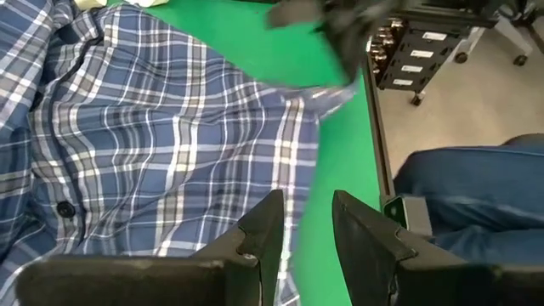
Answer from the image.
Operator: Looking at this photo, would you say pixel (x=365, y=126) is nearer to the camera than pixel (x=460, y=57)?
Robot: yes
Operator: Please report the distance between the lens and the dark rack seen at (x=422, y=52). Answer in mm. Leave out the unit.
Robot: 585
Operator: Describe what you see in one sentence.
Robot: A blue and white plaid shirt lies on a green surface in front of two dark gripper fingers, with a blurry dark object above it, and black equipment and someone's jeans off to the right.
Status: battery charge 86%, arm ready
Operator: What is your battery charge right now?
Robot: It's at 86%.
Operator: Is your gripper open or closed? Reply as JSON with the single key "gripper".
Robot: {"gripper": "open"}
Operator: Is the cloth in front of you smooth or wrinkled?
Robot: The cloth is wrinkled.
Operator: which one closer to camera, pixel (x=323, y=182) or pixel (x=450, y=91)?
Robot: pixel (x=323, y=182)
